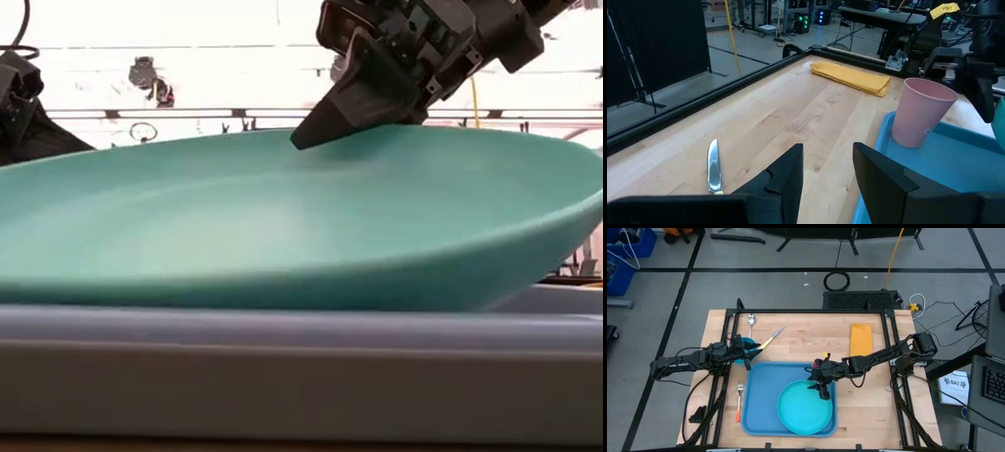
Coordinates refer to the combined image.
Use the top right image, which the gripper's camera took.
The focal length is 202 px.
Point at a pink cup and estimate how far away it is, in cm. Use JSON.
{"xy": [921, 112], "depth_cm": 32.1}
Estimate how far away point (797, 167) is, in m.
0.08
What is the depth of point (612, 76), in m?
1.79
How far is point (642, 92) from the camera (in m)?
2.03
